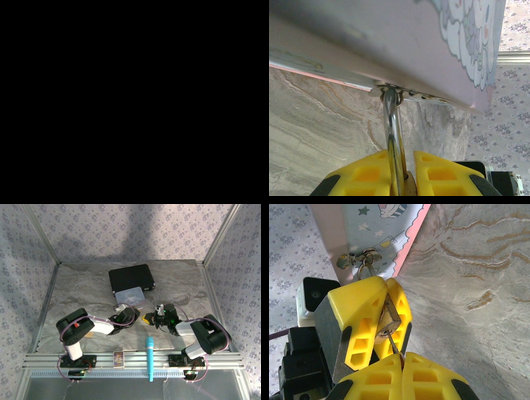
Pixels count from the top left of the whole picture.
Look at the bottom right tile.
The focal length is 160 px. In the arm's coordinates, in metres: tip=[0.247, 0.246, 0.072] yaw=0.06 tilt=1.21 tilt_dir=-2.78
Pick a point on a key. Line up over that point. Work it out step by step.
Key: pixel (392, 345)
Going straight down, the gripper lands at: (477, 332)
Error right in the image ≈ -0.016 m
Error up in the image ≈ -0.004 m
Image right, in the arm's axes = (cos(yaw), sin(yaw)) = (cos(0.06), sin(0.06)) = (0.998, 0.060)
Image up, in the arm's axes = (-sin(yaw), cos(yaw)) = (-0.060, 0.998)
Move = error right · image right + error up · image up = -0.016 · (0.998, 0.060) + (-0.004) · (-0.060, 0.998) = (-0.016, -0.005) m
New position = tip + move = (0.247, 0.246) + (-0.016, -0.005) = (0.231, 0.241) m
Length of the move = √((-0.016)² + (-0.005)²) = 0.017 m
Lined up before moving (within 0.02 m)? 0.017 < 0.02, so yes
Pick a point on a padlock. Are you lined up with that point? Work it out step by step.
Padlock: pixel (388, 317)
Going straight down, the gripper lands at: (477, 332)
Error right in the image ≈ -0.029 m
Error up in the image ≈ 0.010 m
Image right, in the arm's axes = (cos(yaw), sin(yaw)) = (cos(0.06), sin(0.06)) = (0.998, 0.060)
Image up, in the arm's axes = (-sin(yaw), cos(yaw)) = (-0.060, 0.998)
Move = error right · image right + error up · image up = -0.029 · (0.998, 0.060) + 0.010 · (-0.060, 0.998) = (-0.030, 0.008) m
New position = tip + move = (0.247, 0.246) + (-0.030, 0.008) = (0.217, 0.254) m
Length of the move = √((-0.030)² + 0.008²) = 0.031 m
Lined up (within 0.02 m)? 0.031 ≥ 0.02, so no
